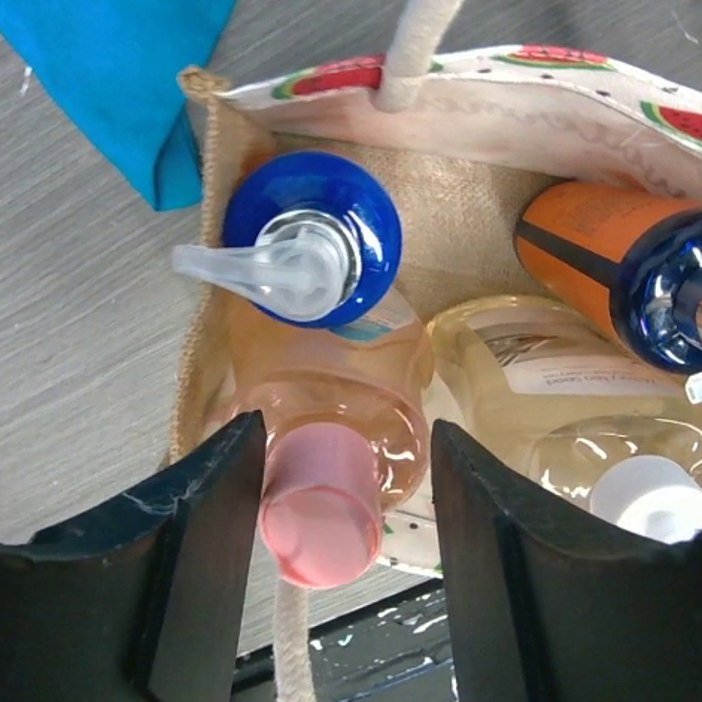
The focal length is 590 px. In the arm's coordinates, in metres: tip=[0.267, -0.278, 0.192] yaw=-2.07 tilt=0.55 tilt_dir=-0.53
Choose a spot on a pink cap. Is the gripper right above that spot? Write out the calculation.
Pink cap: at (321, 525)
Going straight down, the gripper lands at: (346, 404)
Offset right in the picture: about -0.006 m
Offset up in the picture: about -0.015 m
Picture right, in the arm's axes = (cos(yaw), sin(yaw)) = (cos(-2.07), sin(-2.07)) = (-0.479, -0.878)
Picture up, in the arm's axes = (-sin(yaw), cos(yaw)) = (0.878, -0.479)
Move = offset right * picture right + offset up * picture up = -0.006 * (-0.479, -0.878) + (-0.015) * (0.878, -0.479) = (-0.010, 0.012) m
New position = tip + move = (0.267, -0.278) + (-0.010, 0.012) = (0.257, -0.266) m
Length of the move = sqrt((-0.010)^2 + 0.012^2) = 0.016 m
Lined up (within 0.02 m)? 0.016 < 0.02, so yes
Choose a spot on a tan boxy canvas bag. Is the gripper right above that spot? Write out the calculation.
Tan boxy canvas bag: at (195, 373)
Going straight down, the gripper lands at: (346, 404)
Offset right in the picture: about -0.047 m
Offset up in the picture: about 0.002 m
Picture right, in the arm's axes = (cos(yaw), sin(yaw)) = (cos(-2.07), sin(-2.07)) = (-0.479, -0.878)
Picture up, in the arm's axes = (-sin(yaw), cos(yaw)) = (0.878, -0.479)
Move = offset right * picture right + offset up * picture up = -0.047 * (-0.479, -0.878) + 0.002 * (0.878, -0.479) = (0.024, 0.040) m
New position = tip + move = (0.267, -0.278) + (0.024, 0.040) = (0.291, -0.238) m
Length of the move = sqrt(0.024^2 + 0.040^2) = 0.047 m
Lined up (within 0.02 m)? 0.047 >= 0.02, so no
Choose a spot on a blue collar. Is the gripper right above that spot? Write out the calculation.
Blue collar: at (277, 185)
Going straight down, the gripper lands at: (346, 404)
Offset right in the picture: about -0.020 m
Offset up in the picture: about 0.057 m
Picture right, in the arm's axes = (cos(yaw), sin(yaw)) = (cos(-2.07), sin(-2.07)) = (-0.479, -0.878)
Picture up, in the arm's axes = (-sin(yaw), cos(yaw)) = (0.878, -0.479)
Move = offset right * picture right + offset up * picture up = -0.020 * (-0.479, -0.878) + 0.057 * (0.878, -0.479) = (0.060, -0.010) m
New position = tip + move = (0.267, -0.278) + (0.060, -0.010) = (0.327, -0.288) m
Length of the move = sqrt(0.060^2 + (-0.010)^2) = 0.061 m
Lined up (within 0.02 m)? 0.061 >= 0.02, so no
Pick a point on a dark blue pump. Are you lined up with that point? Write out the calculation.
Dark blue pump: at (608, 254)
Going straight down, the gripper lands at: (346, 404)
Offset right in the picture: about 0.092 m
Offset up in the picture: about 0.034 m
Picture right, in the arm's axes = (cos(yaw), sin(yaw)) = (cos(-2.07), sin(-2.07)) = (-0.479, -0.878)
Picture up, in the arm's axes = (-sin(yaw), cos(yaw)) = (0.878, -0.479)
Move = offset right * picture right + offset up * picture up = 0.092 * (-0.479, -0.878) + 0.034 * (0.878, -0.479) = (-0.014, -0.097) m
New position = tip + move = (0.267, -0.278) + (-0.014, -0.097) = (0.253, -0.375) m
Length of the move = sqrt((-0.014)^2 + (-0.097)^2) = 0.098 m
Lined up (within 0.02 m)? 0.098 >= 0.02, so no
